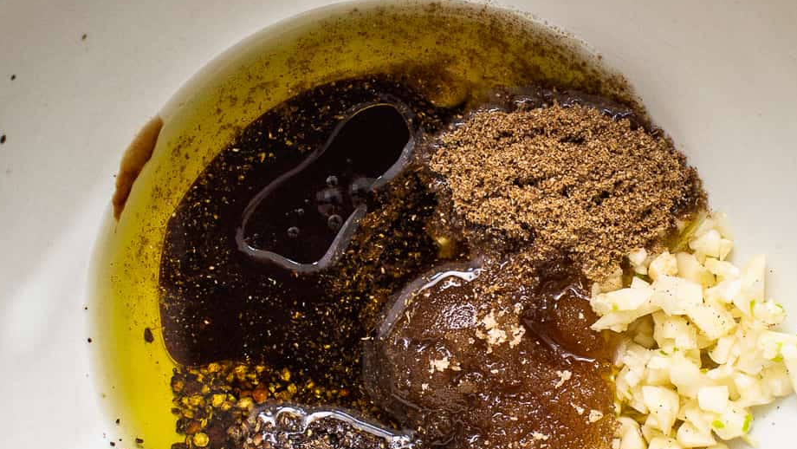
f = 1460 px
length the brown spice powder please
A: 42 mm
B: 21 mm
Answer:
A
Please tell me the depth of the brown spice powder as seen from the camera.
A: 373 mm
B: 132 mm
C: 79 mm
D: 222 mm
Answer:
D
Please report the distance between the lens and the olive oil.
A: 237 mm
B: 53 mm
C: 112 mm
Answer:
A
